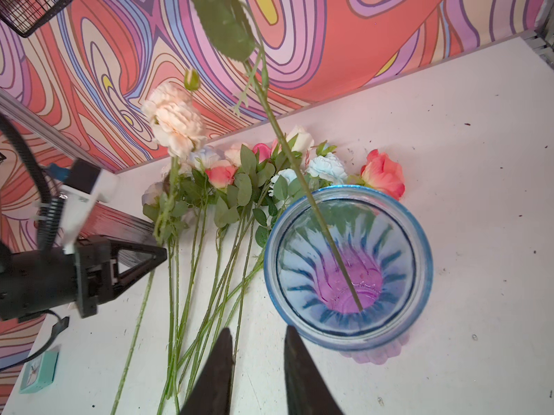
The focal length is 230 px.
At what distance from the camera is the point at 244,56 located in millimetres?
128

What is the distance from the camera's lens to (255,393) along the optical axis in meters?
0.323

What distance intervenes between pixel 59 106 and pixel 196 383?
0.883m

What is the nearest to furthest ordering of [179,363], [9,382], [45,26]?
1. [179,363]
2. [45,26]
3. [9,382]

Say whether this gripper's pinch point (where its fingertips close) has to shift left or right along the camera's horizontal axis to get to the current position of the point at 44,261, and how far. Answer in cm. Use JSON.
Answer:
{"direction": "left", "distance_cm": 21.0}

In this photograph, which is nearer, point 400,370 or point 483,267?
point 400,370

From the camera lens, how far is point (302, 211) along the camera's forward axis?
0.593 feet

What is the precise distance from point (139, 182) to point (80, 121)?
243mm

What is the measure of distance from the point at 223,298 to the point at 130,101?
1.864 feet

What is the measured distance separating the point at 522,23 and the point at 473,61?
0.108 metres

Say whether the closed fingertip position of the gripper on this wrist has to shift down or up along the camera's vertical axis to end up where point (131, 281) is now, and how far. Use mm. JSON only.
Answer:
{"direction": "down", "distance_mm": 31}

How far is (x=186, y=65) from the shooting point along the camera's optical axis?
533mm

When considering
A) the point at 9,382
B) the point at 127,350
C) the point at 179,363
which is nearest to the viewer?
the point at 179,363

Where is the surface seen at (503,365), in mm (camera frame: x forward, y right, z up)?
(267, 233, -153)

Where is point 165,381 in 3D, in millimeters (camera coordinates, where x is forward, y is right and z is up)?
(364, -184, -268)

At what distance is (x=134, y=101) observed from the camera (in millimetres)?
603

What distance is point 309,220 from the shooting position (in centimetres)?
18.4

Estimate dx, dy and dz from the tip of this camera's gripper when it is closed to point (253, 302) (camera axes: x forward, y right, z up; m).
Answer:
(0.293, -0.031, -0.099)

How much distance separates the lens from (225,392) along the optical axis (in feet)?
0.214

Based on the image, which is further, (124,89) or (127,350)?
(124,89)

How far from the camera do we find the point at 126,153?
2.484ft

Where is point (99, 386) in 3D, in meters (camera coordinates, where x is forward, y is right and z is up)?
(0.409, -0.338, -0.319)

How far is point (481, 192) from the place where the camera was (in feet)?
1.158

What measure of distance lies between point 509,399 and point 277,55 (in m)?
0.603

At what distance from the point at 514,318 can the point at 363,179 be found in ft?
0.725

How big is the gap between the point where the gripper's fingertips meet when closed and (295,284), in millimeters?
81
